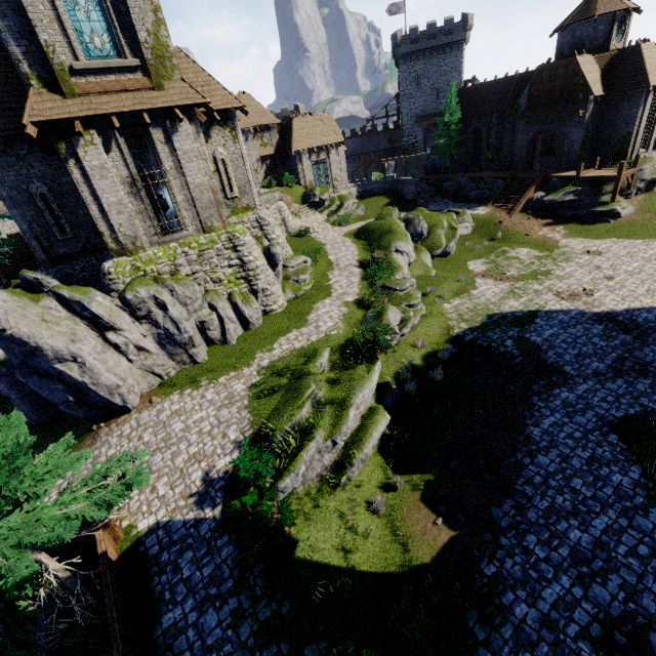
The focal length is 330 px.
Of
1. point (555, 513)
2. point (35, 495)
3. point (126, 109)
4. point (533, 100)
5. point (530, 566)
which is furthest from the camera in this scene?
point (533, 100)

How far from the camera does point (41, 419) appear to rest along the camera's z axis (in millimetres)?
19047

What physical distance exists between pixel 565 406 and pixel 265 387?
12.4 meters

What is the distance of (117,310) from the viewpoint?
15.0 metres

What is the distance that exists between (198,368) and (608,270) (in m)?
26.4

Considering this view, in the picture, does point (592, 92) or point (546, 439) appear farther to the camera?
point (592, 92)

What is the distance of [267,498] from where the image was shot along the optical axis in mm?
9828

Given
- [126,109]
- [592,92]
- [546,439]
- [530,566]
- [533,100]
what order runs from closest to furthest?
1. [530,566]
2. [546,439]
3. [126,109]
4. [592,92]
5. [533,100]

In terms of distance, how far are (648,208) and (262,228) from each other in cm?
3343

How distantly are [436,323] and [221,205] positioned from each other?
1363 cm

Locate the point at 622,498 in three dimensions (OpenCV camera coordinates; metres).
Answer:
(9.10, 5.27, 10.12)

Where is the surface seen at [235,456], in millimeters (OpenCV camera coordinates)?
(-3255, 4513, 11508)

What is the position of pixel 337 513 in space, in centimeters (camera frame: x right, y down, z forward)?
(31, 586, 1038)

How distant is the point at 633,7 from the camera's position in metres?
28.3

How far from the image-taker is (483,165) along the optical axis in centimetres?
4112

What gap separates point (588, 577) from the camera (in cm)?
862

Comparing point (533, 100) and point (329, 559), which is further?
point (533, 100)

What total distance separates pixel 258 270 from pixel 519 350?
14434mm

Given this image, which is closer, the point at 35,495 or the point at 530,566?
the point at 35,495

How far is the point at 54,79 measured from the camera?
12727mm

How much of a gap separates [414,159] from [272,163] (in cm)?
3198

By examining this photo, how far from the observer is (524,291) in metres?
21.3

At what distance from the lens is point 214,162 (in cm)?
1931
